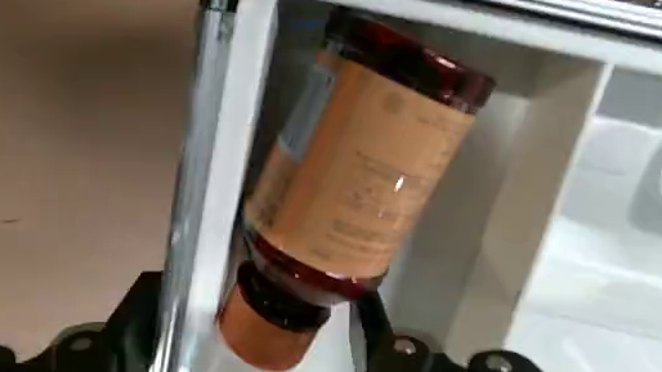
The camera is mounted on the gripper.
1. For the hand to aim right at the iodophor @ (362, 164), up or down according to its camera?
Up, in the camera frame.
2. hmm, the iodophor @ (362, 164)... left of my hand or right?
It's right for the iodophor @ (362, 164).
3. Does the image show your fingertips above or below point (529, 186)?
The fingertips appear below point (529, 186) in the image.
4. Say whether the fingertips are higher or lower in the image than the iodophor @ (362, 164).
The fingertips are lower in the image.
